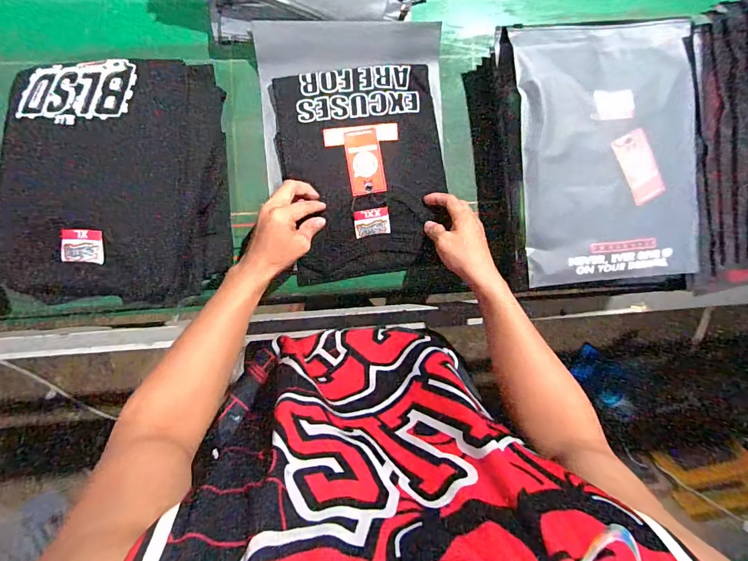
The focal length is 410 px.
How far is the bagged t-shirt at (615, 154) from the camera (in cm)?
54.1
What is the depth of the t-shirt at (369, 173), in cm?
58.8
